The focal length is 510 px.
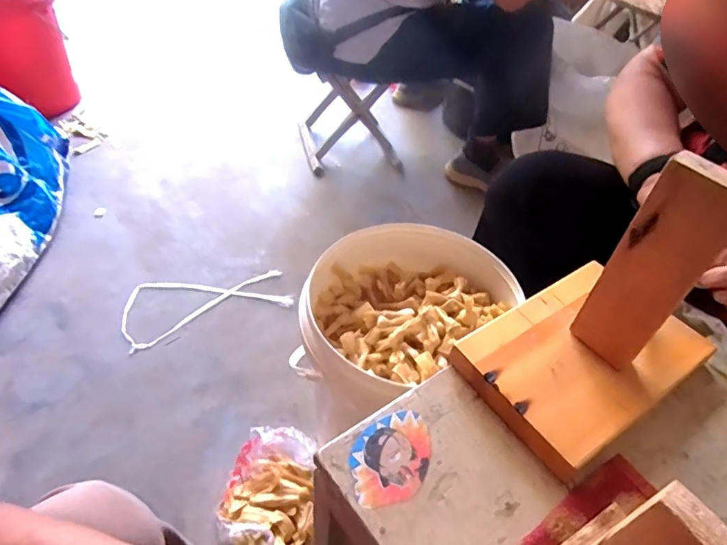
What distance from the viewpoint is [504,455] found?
423 millimetres

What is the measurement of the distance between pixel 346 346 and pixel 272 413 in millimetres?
305

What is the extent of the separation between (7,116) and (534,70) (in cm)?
124.4

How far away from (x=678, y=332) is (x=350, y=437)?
0.33m

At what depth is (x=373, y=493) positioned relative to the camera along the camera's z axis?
1.280ft

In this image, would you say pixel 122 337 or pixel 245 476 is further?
pixel 122 337

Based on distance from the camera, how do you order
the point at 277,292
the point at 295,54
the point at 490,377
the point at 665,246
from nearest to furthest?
the point at 665,246 → the point at 490,377 → the point at 277,292 → the point at 295,54

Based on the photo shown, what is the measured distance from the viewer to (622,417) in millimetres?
420

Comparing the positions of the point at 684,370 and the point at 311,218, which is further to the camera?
the point at 311,218

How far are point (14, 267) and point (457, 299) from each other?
90.9 centimetres

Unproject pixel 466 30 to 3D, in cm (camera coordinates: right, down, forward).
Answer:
(28.5, -67.1, 140.5)

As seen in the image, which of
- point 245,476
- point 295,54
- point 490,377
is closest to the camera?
point 490,377

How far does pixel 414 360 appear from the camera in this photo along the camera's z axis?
646 millimetres

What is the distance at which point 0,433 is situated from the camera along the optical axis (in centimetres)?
85.0

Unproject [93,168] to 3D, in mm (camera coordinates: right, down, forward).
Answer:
(-733, -283, 1371)

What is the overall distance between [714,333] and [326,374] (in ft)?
1.54

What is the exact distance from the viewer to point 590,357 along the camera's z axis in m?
0.47

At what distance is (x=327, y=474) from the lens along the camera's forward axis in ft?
1.33

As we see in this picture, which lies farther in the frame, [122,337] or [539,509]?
[122,337]

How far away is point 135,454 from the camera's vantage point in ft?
2.79

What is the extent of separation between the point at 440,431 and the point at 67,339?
863 mm

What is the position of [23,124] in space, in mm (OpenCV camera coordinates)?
(-805, -351, 1193)

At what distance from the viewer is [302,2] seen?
3.881 feet
